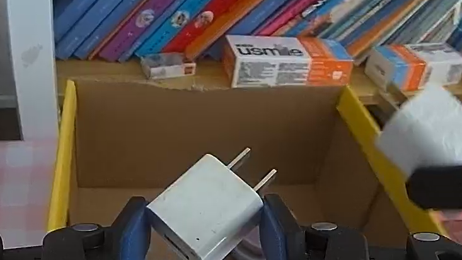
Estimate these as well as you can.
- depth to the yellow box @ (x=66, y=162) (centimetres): 29.7
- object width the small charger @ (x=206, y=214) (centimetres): 3.0
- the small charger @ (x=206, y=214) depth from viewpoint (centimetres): 13.8
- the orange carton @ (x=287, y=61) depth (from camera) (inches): 20.5
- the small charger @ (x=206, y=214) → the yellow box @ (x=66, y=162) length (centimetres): 18.5
